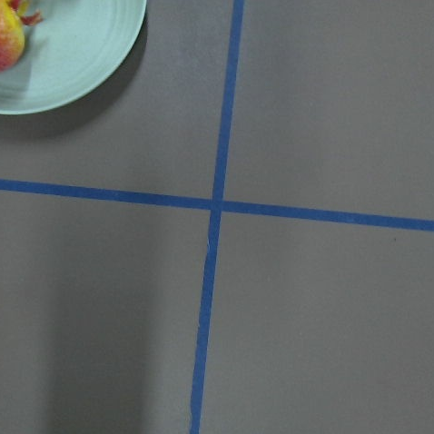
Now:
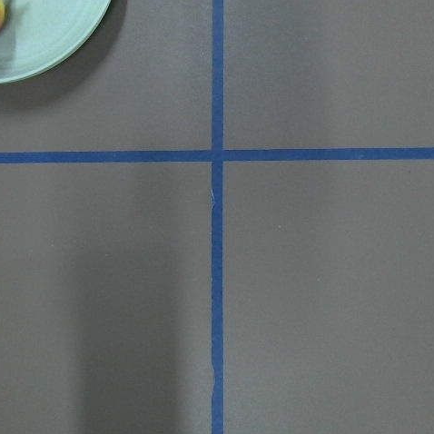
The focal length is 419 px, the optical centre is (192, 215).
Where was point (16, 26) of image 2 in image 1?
[33, 59]
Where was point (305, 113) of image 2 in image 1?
[303, 174]
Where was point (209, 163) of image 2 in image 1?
[208, 212]
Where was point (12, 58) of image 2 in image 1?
[25, 89]
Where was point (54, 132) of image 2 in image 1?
[60, 165]
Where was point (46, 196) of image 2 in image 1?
[45, 227]
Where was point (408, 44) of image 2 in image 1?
[404, 121]
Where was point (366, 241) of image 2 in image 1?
[349, 302]
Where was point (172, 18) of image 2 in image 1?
[186, 69]
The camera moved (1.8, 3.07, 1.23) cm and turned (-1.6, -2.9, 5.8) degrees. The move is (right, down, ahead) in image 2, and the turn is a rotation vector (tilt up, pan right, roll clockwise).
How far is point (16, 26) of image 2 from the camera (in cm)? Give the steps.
Match in image 1: (33, 59)
Lens distortion: small
Without the rotation = (33, 59) rotated by (1.6, 2.9, -5.8) degrees = (40, 64)
Parallax in y = 64 - 26 = 38 px
Pixels from centre = 64 - 215 = -151 px
Depth = (focal length * move down - pixels from centre * move ahead) / parallax = (419 * 3.07 - (-151) * 1.23) / 38 = (1286.33 - (-185.73)) / 38 = 1472.06 / 38 = 38.7 cm
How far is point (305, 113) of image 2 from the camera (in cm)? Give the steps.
Match in image 1: (303, 174)
Lens distortion: small
Without the rotation = (303, 174) rotated by (1.6, 2.9, -5.8) degrees = (321, 149)
Parallax in y = 149 - 113 = 36 px
Pixels from centre = 149 - 215 = -66 px
Depth = (focal length * move down - pixels from centre * move ahead) / parallax = (419 * 3.07 - (-66) * 1.23) / 36 = (1286.33 - (-81.18)) / 36 = 1367.51 / 36 = 38.0 cm
